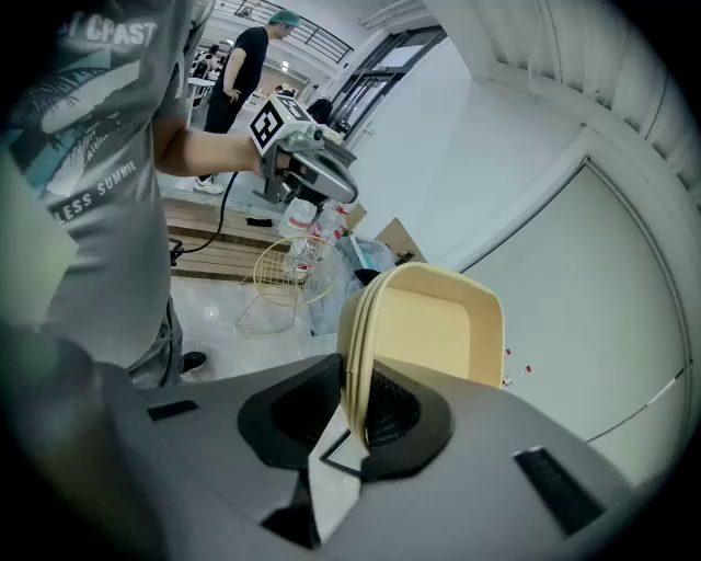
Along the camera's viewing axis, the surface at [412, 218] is 129.6 cm out.
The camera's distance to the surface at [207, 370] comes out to 76.0 cm.
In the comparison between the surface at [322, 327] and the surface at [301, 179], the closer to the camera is the surface at [301, 179].
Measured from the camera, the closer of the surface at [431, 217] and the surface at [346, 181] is the surface at [346, 181].
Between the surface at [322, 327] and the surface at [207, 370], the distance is 85.7 cm.
